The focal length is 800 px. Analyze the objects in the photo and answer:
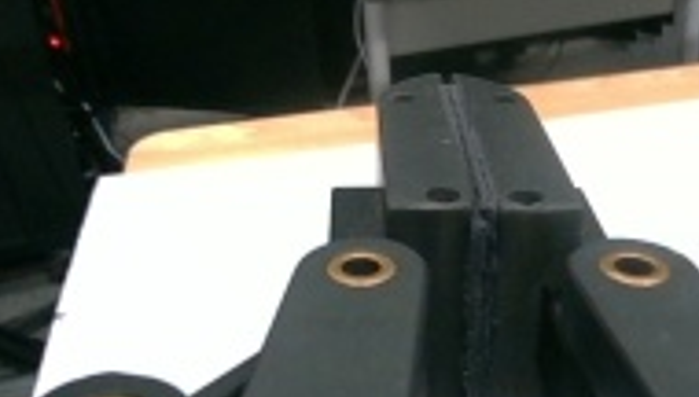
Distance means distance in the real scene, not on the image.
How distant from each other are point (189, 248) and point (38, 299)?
48.73 inches

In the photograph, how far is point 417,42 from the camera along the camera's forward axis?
6.195ft

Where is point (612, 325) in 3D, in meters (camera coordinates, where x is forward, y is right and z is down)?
(0.068, 0.023, 0.011)

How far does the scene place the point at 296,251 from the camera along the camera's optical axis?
0.379m

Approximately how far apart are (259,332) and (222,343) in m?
0.015

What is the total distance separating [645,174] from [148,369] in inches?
10.38

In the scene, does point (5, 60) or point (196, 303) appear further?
point (5, 60)

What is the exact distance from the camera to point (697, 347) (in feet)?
0.211

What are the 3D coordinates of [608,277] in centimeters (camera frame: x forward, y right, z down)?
(7.5, 2.5, 0.7)

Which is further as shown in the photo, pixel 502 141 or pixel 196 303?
pixel 196 303

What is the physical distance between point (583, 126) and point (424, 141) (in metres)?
0.387

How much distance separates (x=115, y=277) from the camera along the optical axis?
375 mm

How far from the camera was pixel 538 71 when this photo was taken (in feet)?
7.668

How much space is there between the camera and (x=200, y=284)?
1.189ft

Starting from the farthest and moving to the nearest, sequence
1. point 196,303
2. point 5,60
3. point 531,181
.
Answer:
point 5,60 > point 196,303 > point 531,181

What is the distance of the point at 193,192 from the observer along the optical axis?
17.33 inches

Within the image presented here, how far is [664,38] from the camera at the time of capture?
97.16 inches

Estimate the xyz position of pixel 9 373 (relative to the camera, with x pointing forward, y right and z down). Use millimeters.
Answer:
(1361, -563, 290)

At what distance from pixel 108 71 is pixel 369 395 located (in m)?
2.154

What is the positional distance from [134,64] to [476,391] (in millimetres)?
2109

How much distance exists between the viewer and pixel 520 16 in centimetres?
189.8

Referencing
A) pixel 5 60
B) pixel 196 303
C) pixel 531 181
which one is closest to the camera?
pixel 531 181
